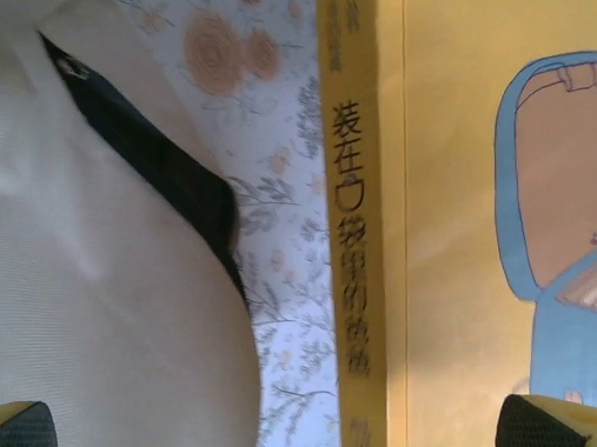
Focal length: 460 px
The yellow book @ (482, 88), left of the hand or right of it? right
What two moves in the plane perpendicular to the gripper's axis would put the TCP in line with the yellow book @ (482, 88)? right by 0.043 metres; up by 0.061 metres
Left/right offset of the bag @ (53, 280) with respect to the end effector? left by 0.073 metres
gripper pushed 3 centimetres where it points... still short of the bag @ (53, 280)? yes
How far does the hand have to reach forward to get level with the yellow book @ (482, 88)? approximately 0.031 metres
